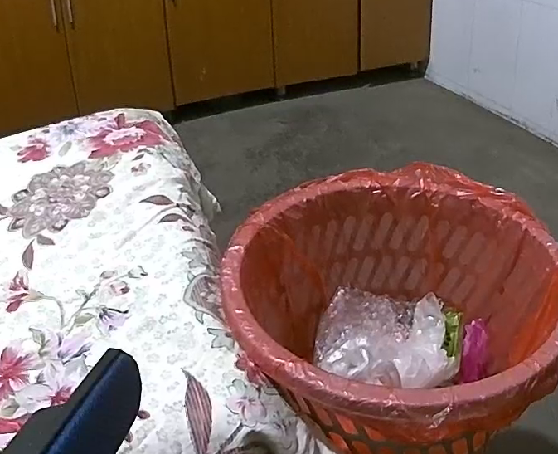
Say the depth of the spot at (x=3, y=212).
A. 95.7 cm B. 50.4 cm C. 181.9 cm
B
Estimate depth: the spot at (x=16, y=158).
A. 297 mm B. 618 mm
B
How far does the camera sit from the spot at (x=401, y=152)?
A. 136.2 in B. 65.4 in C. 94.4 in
B
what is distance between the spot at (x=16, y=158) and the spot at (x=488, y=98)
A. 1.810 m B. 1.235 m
A
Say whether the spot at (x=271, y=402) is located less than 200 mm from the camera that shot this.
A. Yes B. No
B
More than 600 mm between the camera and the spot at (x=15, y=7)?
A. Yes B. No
A
